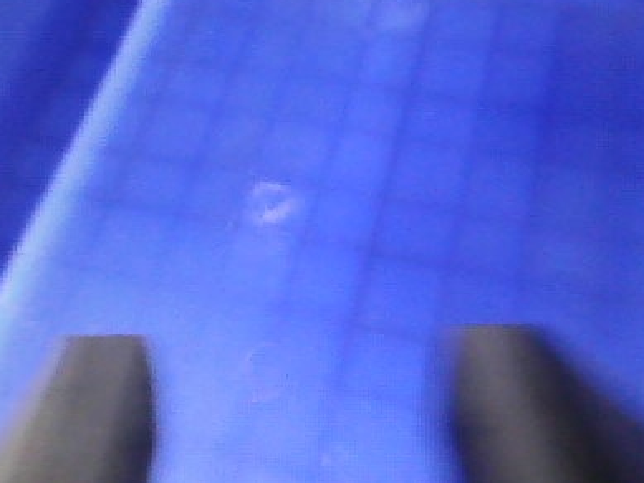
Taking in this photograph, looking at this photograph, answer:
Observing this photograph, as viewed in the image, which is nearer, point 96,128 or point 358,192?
point 358,192

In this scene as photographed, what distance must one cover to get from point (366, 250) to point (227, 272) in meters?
0.06

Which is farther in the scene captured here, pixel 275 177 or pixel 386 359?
pixel 275 177

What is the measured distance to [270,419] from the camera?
337 mm

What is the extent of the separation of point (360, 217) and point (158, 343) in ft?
0.34

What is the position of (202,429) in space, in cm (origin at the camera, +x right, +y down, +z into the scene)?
(-4.8, 7.5, 33.8)

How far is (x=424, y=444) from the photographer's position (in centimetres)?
32.9

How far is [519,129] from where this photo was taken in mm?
390

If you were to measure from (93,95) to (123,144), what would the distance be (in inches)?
1.51

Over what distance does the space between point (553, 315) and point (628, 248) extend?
45 millimetres

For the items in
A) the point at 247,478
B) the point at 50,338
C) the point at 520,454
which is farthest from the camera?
the point at 50,338

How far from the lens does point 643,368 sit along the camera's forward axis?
13.18 inches

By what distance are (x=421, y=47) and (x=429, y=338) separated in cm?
15.8

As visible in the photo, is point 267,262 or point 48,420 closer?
point 48,420

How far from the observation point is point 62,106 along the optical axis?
1.366 ft

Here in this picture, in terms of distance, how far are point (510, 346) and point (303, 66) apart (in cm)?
33.6

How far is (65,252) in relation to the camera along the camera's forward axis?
380 mm

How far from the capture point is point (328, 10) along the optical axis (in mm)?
438

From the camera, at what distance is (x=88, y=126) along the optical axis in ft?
1.36

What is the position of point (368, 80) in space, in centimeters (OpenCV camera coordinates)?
(2.4, -8.2, 41.3)

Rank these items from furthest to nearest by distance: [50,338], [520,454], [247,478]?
[50,338]
[247,478]
[520,454]

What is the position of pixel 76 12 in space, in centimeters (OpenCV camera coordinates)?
(-13.1, -12.2, 42.6)

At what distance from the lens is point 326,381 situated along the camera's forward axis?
1.124ft
